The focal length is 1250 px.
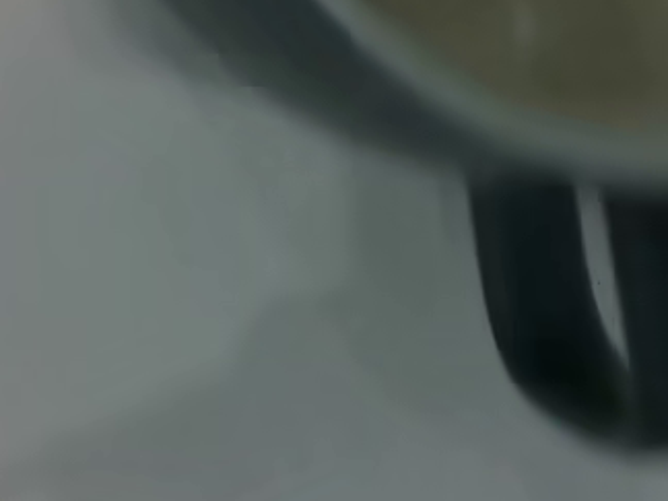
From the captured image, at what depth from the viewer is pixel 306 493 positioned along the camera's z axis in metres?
0.210

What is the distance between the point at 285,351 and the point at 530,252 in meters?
0.043

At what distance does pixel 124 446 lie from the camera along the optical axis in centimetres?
20.2

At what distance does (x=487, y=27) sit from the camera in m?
0.196

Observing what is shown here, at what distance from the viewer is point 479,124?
0.655 feet

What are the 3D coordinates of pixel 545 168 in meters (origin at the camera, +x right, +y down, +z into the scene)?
(0.034, -0.013, 0.203)

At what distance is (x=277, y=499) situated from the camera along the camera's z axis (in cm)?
20.9

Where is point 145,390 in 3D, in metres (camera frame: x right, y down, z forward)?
(-0.030, 0.023, 0.201)

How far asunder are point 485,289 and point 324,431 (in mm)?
36

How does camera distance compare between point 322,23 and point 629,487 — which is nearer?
point 322,23

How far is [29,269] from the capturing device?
19.3cm

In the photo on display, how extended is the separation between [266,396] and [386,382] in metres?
0.020

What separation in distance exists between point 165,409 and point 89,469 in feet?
0.051

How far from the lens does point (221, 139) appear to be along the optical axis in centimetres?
19.4

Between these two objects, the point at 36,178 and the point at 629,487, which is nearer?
the point at 36,178

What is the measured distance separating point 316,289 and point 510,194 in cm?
3.5

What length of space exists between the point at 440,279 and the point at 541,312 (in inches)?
0.72

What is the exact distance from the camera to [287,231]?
0.654 ft

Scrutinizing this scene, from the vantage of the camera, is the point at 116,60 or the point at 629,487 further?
the point at 629,487

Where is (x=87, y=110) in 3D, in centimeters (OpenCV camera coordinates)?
(-3.7, -2.1, 19.0)

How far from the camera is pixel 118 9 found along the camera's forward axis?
187 mm
